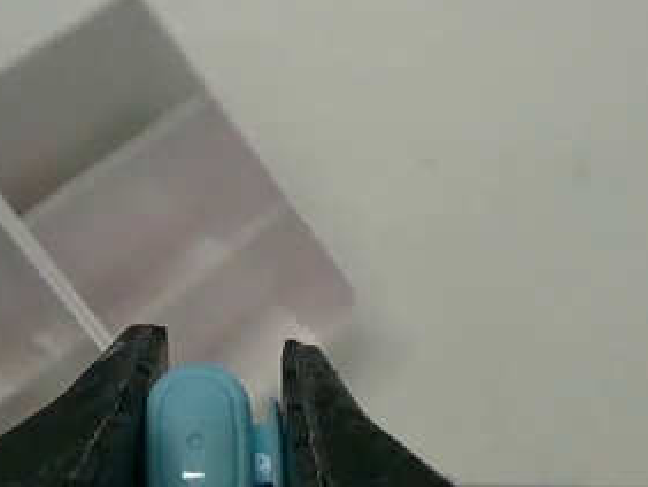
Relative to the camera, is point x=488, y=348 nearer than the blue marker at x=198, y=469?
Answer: no
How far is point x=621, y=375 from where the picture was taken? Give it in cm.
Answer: Its depth is about 44.2 cm.
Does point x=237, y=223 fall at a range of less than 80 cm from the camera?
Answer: yes
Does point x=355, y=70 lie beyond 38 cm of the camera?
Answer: yes
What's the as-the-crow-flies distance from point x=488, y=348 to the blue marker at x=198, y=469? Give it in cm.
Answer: Somewhere around 34.4 cm.
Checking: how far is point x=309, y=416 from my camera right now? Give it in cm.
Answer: 10.6 cm or so.
